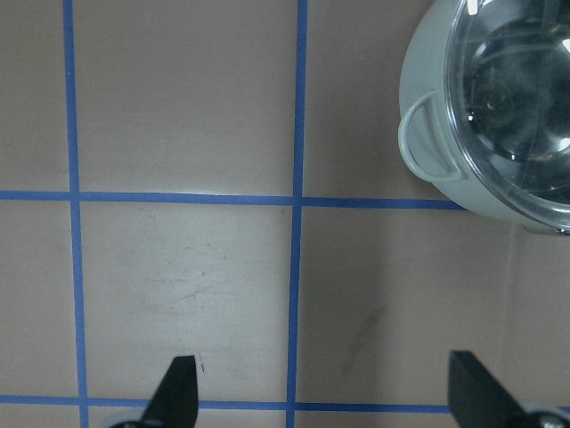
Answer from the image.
Q: How far away is the lid at 508,91 from the hand's fingertips? Use inches. Just the number.
A: 13.4
